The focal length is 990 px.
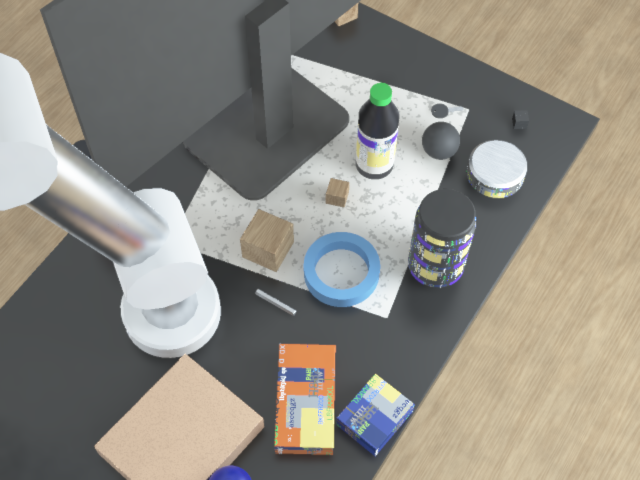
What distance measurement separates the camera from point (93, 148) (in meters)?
1.198

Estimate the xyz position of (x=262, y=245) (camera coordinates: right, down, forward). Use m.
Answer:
(-0.079, 0.008, 1.353)

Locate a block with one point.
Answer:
[337, 192]

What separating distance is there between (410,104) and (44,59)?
4.489 feet

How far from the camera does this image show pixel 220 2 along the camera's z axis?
1.205 metres

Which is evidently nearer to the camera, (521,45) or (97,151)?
(97,151)

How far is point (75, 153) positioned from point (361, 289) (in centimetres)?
49.7

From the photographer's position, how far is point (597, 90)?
99.68 inches

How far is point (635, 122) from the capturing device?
248.2 cm

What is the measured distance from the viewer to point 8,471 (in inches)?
49.35

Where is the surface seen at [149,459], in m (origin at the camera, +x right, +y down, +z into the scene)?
(-0.211, 0.272, 1.226)

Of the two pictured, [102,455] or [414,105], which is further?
[414,105]

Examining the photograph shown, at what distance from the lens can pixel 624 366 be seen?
2157 millimetres

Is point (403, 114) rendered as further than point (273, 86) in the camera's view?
Yes

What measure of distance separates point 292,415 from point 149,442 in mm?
182

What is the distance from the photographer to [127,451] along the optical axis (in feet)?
4.039

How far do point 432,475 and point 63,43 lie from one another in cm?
131.3

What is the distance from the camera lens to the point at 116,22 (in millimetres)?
1082
